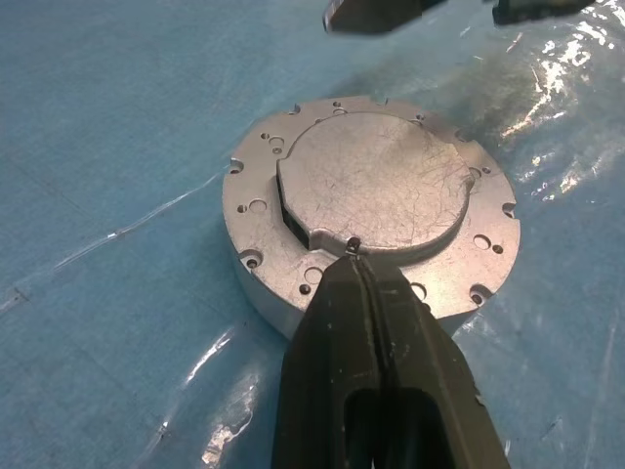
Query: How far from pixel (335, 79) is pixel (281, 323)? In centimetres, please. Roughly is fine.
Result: About 15 cm.
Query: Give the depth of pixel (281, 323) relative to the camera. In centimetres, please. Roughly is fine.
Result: About 11 cm.
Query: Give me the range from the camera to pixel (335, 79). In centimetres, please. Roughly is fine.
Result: About 21 cm.
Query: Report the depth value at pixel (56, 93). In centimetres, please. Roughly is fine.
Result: About 19 cm.
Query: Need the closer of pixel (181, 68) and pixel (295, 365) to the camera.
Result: Pixel (295, 365).
